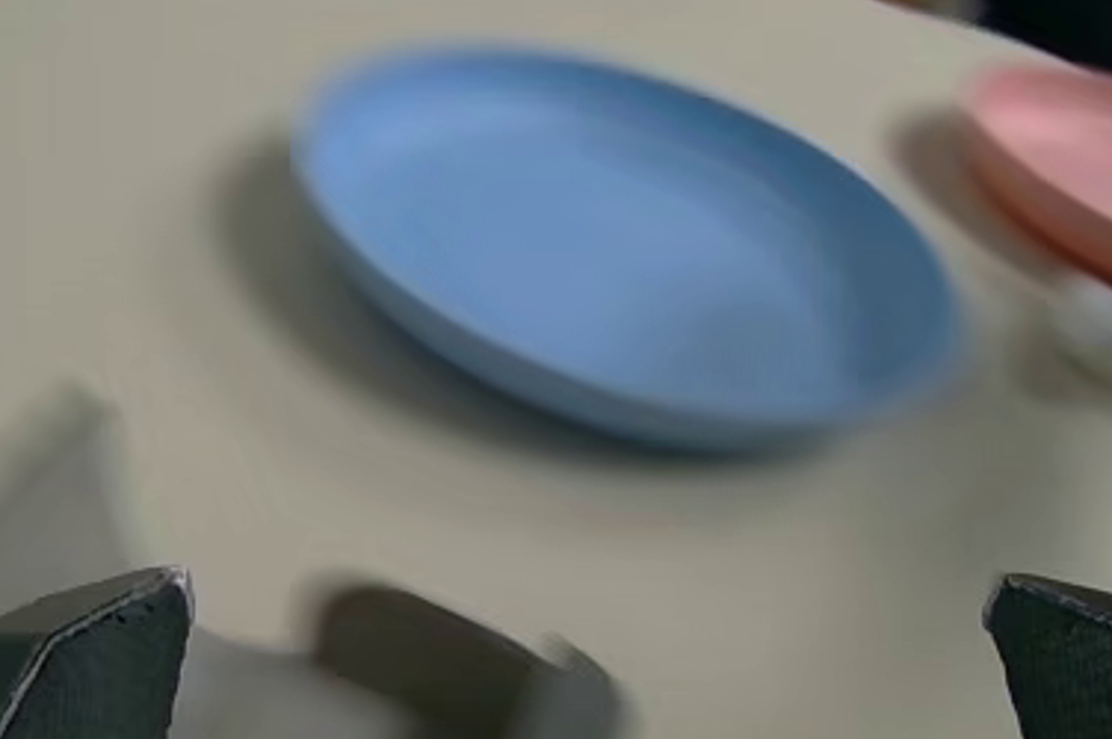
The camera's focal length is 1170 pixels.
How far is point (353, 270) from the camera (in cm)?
27.4
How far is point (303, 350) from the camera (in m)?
0.272
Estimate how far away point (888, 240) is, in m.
0.350
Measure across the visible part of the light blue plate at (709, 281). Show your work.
True span ≈ 17.9 cm
Edge pixels: (300, 145), (954, 363)
Apparent span = √((954 − 300)² + (363 − 145)²) = 689 px
